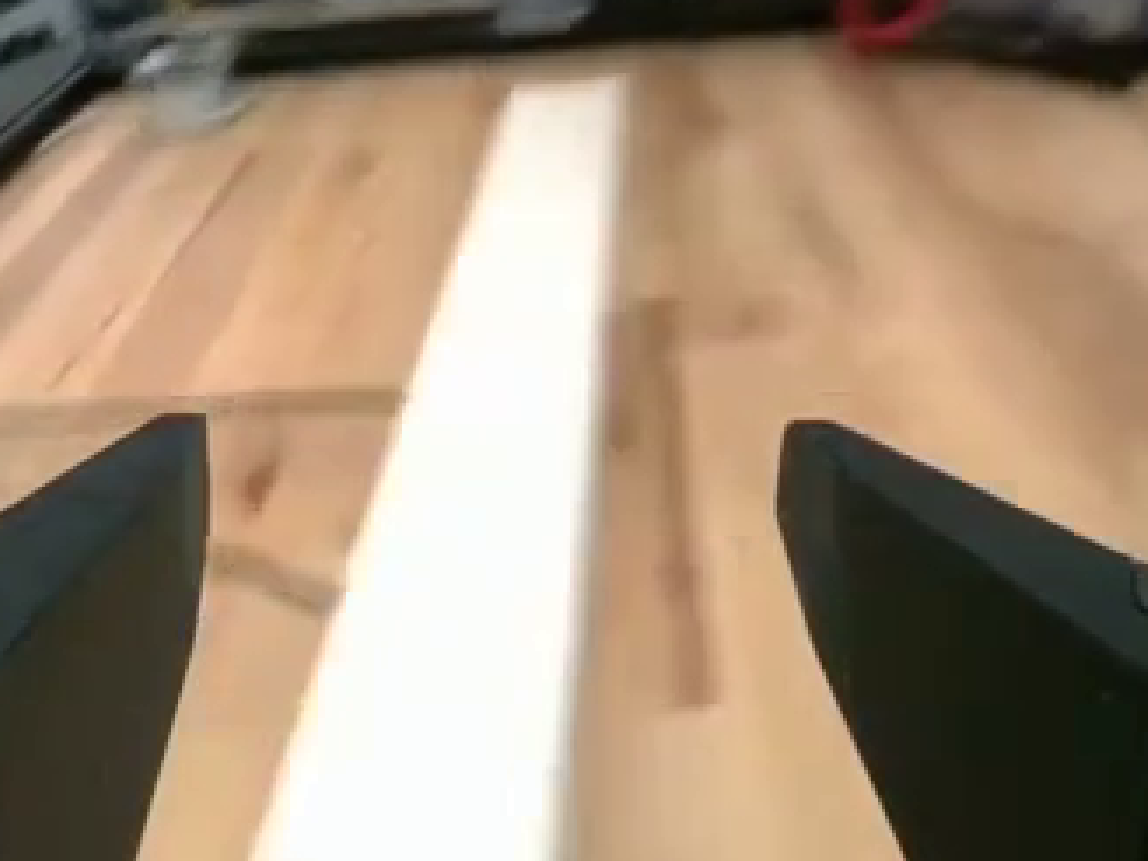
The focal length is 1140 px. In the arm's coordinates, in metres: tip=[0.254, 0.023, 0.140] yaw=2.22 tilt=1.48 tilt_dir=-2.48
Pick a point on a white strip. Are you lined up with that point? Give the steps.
White strip: pixel (421, 789)
Spot straight below the gripper: below the picture
Gap right in the picture ≈ -0.024 m
Gap up in the picture ≈ 0.067 m
Picture right, in the arm's axes = (cos(yaw), sin(yaw)) = (cos(2.22), sin(2.22)) = (-0.605, 0.797)
Picture up, in the arm's axes = (-sin(yaw), cos(yaw)) = (-0.797, -0.605)
Move = gap right * picture right + gap up * picture up = -0.024 * (-0.605, 0.797) + 0.067 * (-0.797, -0.605) = (-0.039, -0.060) m
Goal = tip + move = (0.254, 0.023) + (-0.039, -0.060) = (0.215, -0.037) m
Length of the move = sqrt((-0.039)^2 + (-0.060)^2) = 0.072 m
Lined up (within 0.02 m)? 0.072 >= 0.02, so no
